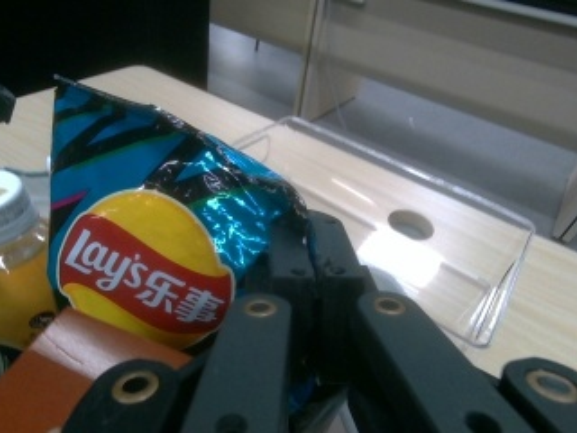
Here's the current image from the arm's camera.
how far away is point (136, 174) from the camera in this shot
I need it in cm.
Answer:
10.9 cm
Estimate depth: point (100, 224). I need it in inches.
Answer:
4.1 in
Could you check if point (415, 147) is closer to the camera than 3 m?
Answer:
Yes
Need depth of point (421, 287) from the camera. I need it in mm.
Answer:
369 mm
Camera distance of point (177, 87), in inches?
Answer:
24.8 in
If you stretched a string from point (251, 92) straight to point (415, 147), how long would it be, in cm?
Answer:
89.5 cm
